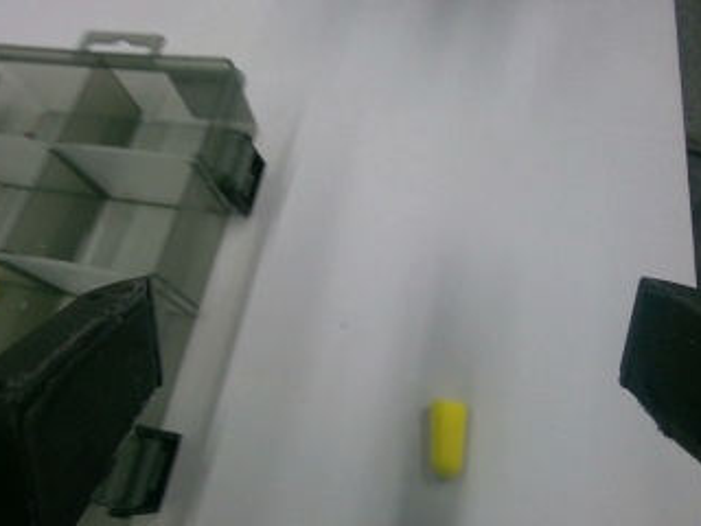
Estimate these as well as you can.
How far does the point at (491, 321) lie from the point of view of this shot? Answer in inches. Approximately 7.3 in.
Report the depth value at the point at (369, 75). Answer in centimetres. Approximately 23.9 cm.
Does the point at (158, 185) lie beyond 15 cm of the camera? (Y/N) Y.
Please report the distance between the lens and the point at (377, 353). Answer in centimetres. Approximately 18.6 cm.
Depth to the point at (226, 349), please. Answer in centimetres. Approximately 19.4 cm.
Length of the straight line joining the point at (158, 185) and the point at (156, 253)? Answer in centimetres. Approximately 3.1 cm.
